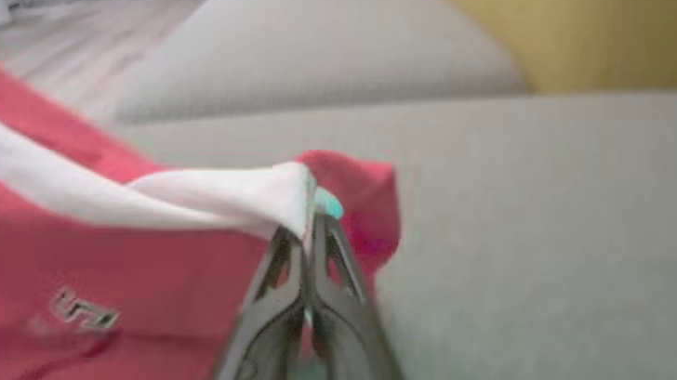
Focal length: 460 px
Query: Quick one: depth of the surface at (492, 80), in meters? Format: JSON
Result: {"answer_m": 0.590}
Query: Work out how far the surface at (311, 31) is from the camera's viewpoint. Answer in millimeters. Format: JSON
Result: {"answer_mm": 684}
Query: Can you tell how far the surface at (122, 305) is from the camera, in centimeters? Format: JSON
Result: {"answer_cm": 14.8}
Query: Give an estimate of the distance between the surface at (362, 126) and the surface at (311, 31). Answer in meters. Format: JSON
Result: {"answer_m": 0.373}
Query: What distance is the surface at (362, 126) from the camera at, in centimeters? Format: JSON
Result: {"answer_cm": 36.6}
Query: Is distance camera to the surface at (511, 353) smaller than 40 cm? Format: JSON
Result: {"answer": true}
